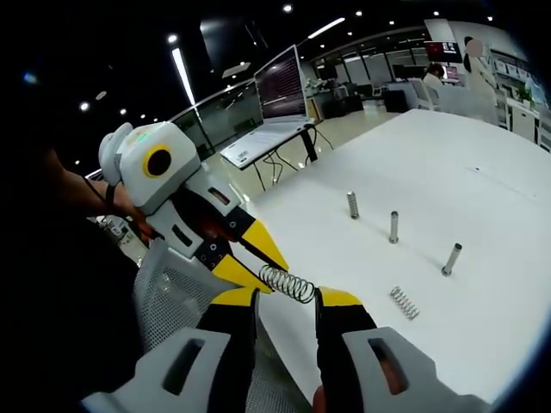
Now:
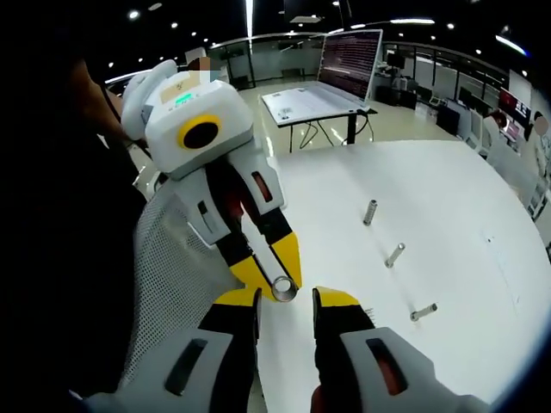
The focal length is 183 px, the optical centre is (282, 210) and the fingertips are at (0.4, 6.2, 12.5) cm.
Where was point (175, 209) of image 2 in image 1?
[168, 269]
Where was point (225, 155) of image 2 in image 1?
[183, 184]
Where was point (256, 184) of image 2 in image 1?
[214, 196]
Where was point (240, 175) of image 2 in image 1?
[199, 194]
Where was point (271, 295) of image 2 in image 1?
[267, 289]
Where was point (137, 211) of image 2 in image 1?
[132, 275]
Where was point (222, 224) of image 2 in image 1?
[195, 237]
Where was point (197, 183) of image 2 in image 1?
[167, 212]
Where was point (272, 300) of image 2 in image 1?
[268, 293]
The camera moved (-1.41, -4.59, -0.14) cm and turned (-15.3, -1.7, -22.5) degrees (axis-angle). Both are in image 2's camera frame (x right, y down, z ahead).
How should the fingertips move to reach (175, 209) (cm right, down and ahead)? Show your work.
Match in image 1: (168, 269)
Lens distortion: large, but it has little effect on this depth
Without the rotation = (168, 269) rotated by (15.3, 1.7, 22.5) degrees = (173, 174)
Shift in y = 174 - 209 = -35 px
Pixels from centre = 174 - 210 = -36 px
Depth = (focal length · move down - pixels from centre · move ahead) / shift = (183 · (-4.59) - (-36) · (-0.14)) / (-35) = (-839.97 - 5.04) / (-35) = -845.01 / (-35) = 24.1 cm
Right of the camera ≈ -16.2 cm
Down from the camera ≈ -0.1 cm
Offset = (right, down, depth) - fingertips = (-16.2, -0.1, 24.1) - (0.4, 6.2, 12.5) = (-16.6, -6.3, 11.6) cm
Between the fingers? no
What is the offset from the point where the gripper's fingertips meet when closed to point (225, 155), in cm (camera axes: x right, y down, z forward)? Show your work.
Match in image 1: (183, 184)
Lens distortion: large, but it has little effect on this depth
Without the rotation = (183, 184) rotated by (15.3, 1.7, 22.5) degrees = (209, 93)
Shift in y = 93 - 155 = -62 px
Pixels from centre = 93 - 210 = -117 px
Depth = (focal length · move down - pixels from centre · move ahead) / shift = (183 · (-4.59) - (-117) · (-0.14)) / (-62) = (-839.97 - 16.38) / (-62) = -856.35 / (-62) = 13.8 cm
Right of the camera ≈ -4.7 cm
Down from the camera ≈ -4.5 cm
Offset = (right, down, depth) - fingertips = (-4.7, -4.5, 13.8) - (0.4, 6.2, 12.5) = (-5.1, -10.7, 1.3) cm
Between the fingers? no
